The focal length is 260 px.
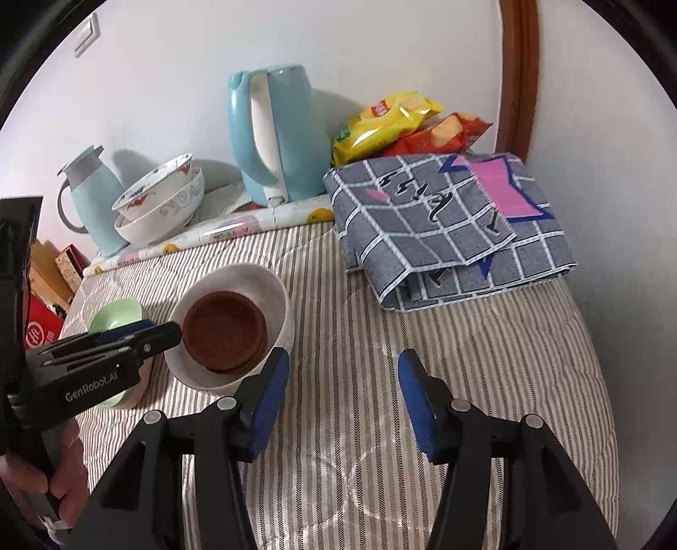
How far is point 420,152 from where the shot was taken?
30.7 centimetres

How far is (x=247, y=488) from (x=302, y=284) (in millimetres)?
215

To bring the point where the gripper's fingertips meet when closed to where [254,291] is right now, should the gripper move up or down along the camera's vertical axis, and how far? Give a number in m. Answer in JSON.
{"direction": "up", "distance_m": 0.033}

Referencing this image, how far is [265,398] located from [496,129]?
60.0 cm

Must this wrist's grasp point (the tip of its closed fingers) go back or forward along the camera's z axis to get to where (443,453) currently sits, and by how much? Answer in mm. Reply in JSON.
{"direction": "back", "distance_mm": 66}

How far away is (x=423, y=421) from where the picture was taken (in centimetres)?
7.8

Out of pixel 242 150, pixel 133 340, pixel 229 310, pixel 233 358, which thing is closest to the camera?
pixel 133 340

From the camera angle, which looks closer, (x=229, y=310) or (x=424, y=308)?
(x=229, y=310)

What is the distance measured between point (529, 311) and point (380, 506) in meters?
0.233

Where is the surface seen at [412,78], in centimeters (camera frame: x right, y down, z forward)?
(12.2, -36.9, 33.7)

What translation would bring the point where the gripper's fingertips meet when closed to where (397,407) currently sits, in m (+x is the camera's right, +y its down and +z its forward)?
(0.043, 0.061, 0.063)

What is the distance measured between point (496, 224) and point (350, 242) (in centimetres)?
16.4

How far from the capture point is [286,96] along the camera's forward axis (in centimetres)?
25.6

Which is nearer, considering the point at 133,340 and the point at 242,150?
the point at 133,340

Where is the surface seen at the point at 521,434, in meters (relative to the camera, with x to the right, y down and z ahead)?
(0.056, 0.046, 0.058)

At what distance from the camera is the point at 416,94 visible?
11.91 inches

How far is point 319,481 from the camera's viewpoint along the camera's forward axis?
0.162 m

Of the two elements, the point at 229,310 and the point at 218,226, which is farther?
the point at 218,226

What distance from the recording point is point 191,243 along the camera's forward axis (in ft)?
1.121

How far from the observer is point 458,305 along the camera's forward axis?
0.240 m

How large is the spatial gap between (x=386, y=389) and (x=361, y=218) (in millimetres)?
155

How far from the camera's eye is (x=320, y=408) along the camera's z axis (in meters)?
0.200

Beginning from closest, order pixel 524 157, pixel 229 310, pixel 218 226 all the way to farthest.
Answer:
pixel 229 310 → pixel 218 226 → pixel 524 157

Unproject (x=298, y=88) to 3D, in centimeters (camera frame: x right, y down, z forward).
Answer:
(-5.9, -25.9, 26.1)

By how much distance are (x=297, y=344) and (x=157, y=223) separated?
302 millimetres

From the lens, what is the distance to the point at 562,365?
181mm

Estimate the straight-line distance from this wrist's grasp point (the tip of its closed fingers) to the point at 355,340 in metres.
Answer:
0.106
